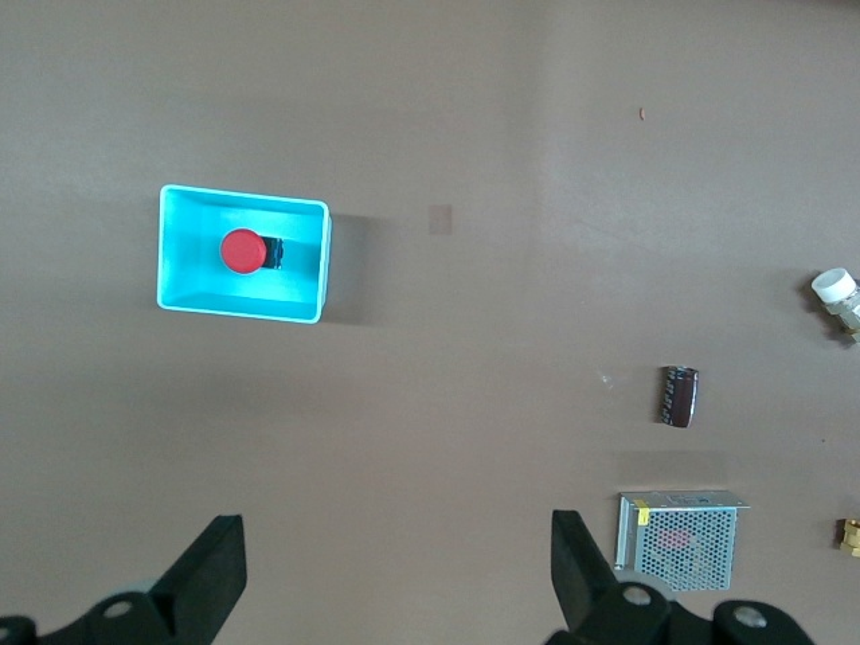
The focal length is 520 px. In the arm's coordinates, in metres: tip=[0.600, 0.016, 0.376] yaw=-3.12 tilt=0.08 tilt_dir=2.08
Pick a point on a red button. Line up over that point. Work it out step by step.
Red button: at (243, 247)
Going straight down, the gripper lands at: (410, 328)
Offset right in the image ≈ -0.141 m
Offset up in the image ≈ 0.088 m
Image right, in the arm's axes = (cos(yaw), sin(yaw)) = (cos(-3.12), sin(-3.12)) = (-1.000, -0.022)
Image up, in the arm's axes = (-sin(yaw), cos(yaw)) = (0.022, -1.000)
Move = offset right × image right + offset up × image up = -0.141 × (-1.000, -0.022) + 0.088 × (0.022, -1.000) = (0.143, -0.085) m
Goal = tip + move = (0.600, 0.016) + (0.143, -0.085) = (0.743, -0.069) m
Length of the move = √(0.143² + (-0.085)²) = 0.166 m
Lined up to begin with (within 0.02 m)? 0.166 ≥ 0.02, so no
